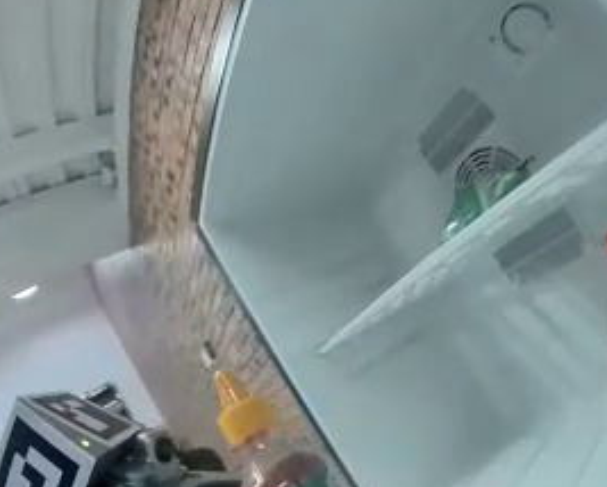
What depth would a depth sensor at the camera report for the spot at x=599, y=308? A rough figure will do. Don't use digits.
twenty-five centimetres

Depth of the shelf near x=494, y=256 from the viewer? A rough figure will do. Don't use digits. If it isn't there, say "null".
thirty-three centimetres

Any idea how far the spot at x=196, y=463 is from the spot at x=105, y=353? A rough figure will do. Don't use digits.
four hundred twenty-six centimetres

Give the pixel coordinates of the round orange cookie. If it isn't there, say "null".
null

